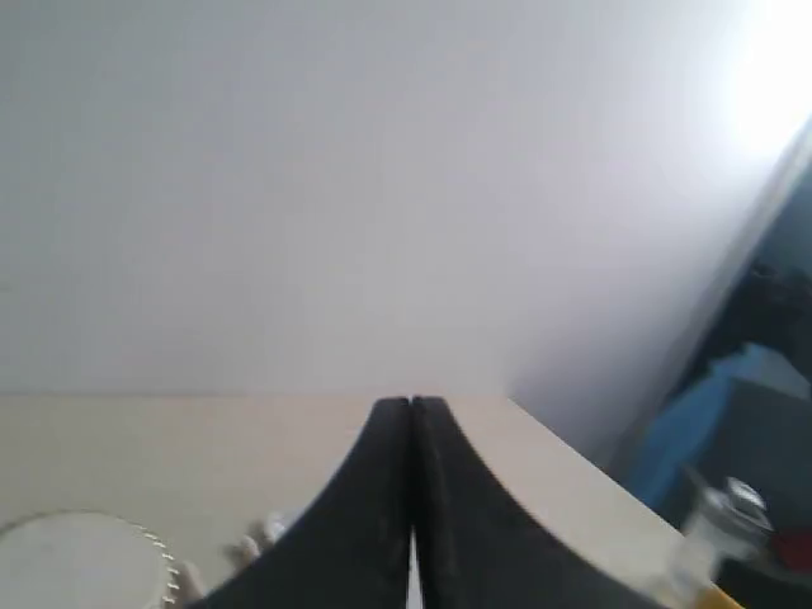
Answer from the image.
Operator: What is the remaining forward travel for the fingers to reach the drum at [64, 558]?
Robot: Roughly 193 millimeters ahead of the tips.
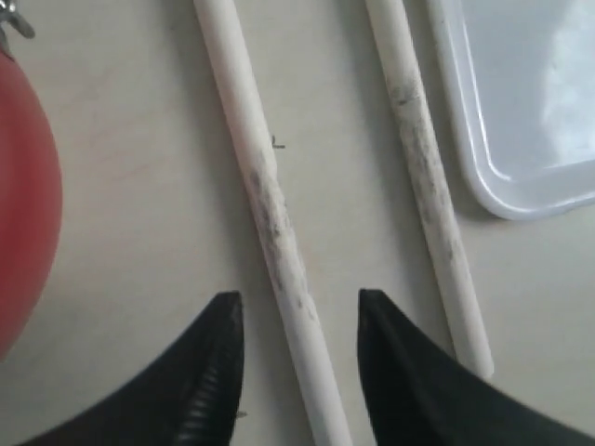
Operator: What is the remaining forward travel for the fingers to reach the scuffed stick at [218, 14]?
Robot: Roughly 82 millimeters ahead of the tips.
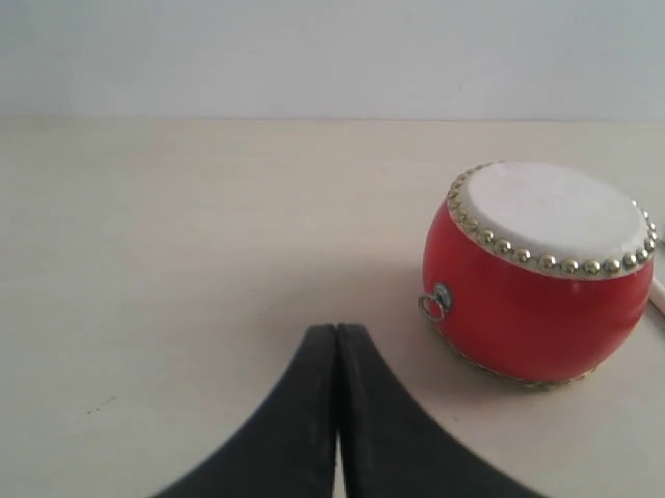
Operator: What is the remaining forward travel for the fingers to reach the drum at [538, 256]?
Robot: Roughly 157 millimeters ahead of the tips.
